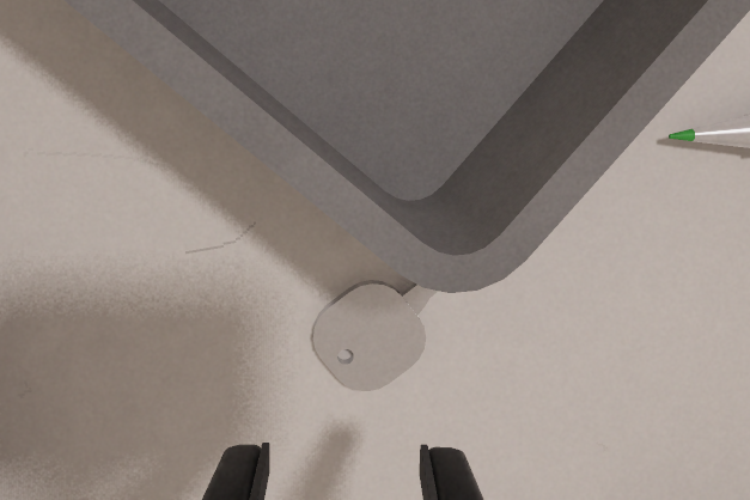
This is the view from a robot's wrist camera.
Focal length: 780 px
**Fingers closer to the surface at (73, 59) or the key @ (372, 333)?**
the key @ (372, 333)

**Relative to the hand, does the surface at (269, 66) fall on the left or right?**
left

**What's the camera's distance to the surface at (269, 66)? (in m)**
0.174 metres

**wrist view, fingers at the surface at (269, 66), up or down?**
up

